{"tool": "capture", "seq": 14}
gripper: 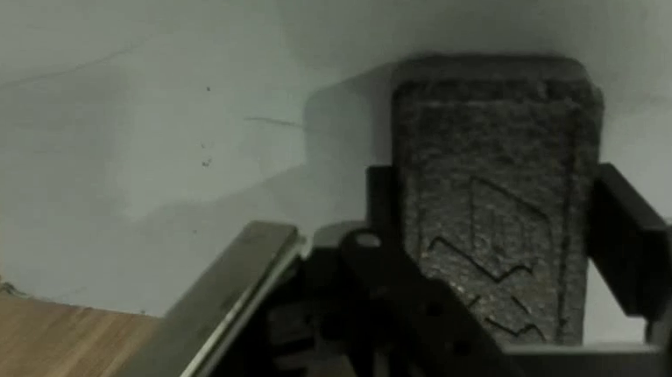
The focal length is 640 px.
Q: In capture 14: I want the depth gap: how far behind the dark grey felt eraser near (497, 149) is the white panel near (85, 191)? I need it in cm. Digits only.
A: 5.3
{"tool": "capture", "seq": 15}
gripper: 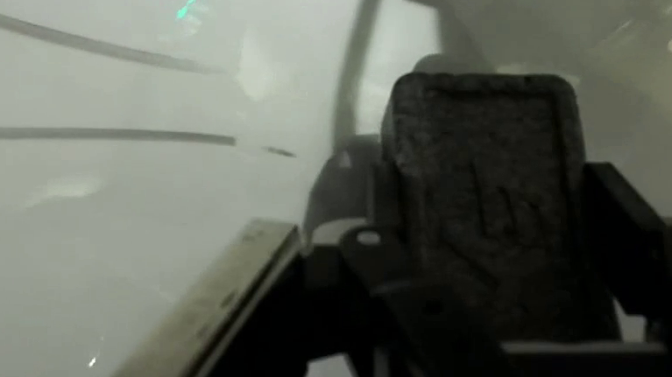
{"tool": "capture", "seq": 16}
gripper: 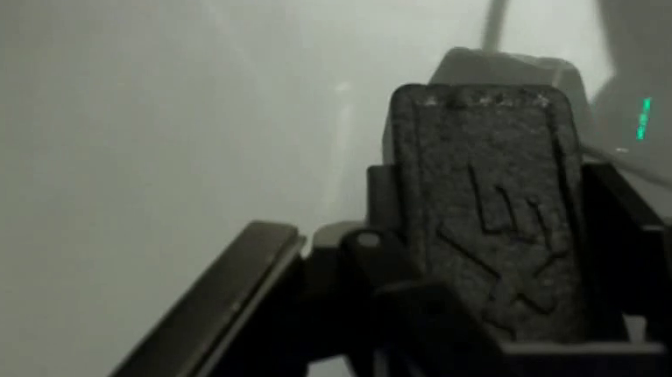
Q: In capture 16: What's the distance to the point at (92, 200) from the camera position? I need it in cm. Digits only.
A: 41.3
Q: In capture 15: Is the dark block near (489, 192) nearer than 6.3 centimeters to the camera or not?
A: No.
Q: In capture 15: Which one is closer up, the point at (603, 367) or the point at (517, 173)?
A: point at (603, 367)
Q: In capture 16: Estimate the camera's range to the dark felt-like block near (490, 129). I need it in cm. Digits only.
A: 15.9
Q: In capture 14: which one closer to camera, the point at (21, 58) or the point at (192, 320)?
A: point at (192, 320)
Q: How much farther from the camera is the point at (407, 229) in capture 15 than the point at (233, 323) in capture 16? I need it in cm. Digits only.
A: 4.6
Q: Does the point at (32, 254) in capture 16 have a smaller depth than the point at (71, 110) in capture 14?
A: No.
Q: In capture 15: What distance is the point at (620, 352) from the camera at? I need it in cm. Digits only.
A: 9.5
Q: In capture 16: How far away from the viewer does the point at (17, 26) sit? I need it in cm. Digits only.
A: 45.3
